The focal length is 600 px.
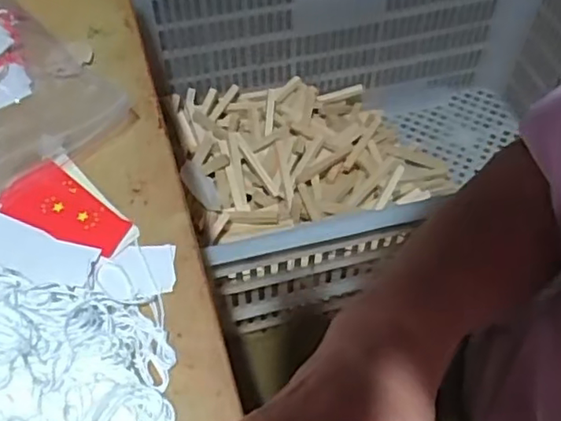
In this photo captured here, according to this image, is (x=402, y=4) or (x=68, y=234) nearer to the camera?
(x=68, y=234)

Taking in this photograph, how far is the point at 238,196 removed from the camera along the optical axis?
767 mm

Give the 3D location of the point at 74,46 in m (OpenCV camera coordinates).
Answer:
(-0.162, -0.130, 0.459)

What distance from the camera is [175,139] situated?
2.492 feet

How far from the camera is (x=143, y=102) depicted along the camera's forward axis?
43.3cm

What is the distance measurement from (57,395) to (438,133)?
0.75 meters

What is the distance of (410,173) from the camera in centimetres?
84.8

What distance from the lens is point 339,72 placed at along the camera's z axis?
2.828 feet

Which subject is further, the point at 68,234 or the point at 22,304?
the point at 68,234

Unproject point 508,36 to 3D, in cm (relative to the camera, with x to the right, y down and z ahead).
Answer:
(34.2, -26.2, 88.2)

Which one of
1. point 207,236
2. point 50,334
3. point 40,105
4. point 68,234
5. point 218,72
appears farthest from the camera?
point 218,72

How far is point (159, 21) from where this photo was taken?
0.72m

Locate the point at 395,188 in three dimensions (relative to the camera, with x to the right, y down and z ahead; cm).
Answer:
(14.6, -2.9, 76.0)

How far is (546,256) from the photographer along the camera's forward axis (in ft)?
1.16

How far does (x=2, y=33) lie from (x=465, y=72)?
69.3cm

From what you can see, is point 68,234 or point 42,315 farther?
point 68,234

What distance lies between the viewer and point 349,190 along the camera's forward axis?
78.7 cm

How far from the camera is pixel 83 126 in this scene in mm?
419

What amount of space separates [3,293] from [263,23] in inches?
20.47

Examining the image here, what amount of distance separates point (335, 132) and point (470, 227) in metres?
0.47

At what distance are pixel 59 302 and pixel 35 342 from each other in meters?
0.03

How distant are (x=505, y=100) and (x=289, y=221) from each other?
0.45m

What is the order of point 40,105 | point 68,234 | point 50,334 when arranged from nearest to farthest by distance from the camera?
point 50,334, point 68,234, point 40,105
